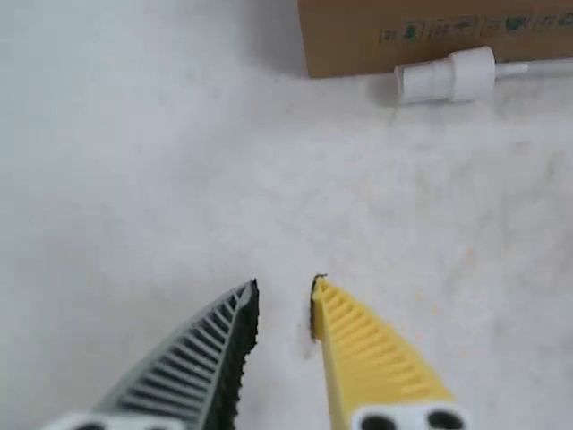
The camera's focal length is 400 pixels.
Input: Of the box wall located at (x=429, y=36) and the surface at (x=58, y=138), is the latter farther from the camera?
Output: Yes
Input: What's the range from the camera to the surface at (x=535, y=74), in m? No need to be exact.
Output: 0.20 m
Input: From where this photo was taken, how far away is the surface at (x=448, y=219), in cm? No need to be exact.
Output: 18 cm
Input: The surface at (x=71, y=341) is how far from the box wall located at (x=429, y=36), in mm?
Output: 217 mm
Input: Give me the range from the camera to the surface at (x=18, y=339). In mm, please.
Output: 188 mm
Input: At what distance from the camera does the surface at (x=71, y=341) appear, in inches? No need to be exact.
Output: 7 in
